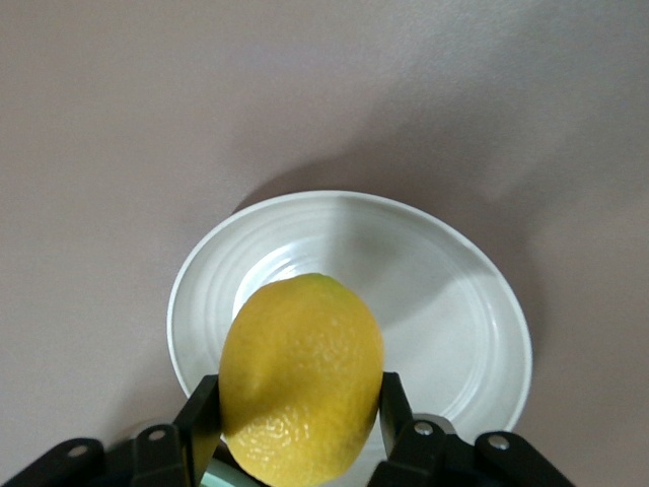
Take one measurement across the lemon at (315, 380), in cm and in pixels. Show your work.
Physical span ≈ 5.7 cm
Opposite edges: (219, 380), (380, 380)
Apparent span = 380 - 219 = 161 px
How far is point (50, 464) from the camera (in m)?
0.098
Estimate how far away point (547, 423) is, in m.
0.238
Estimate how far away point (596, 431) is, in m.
0.234
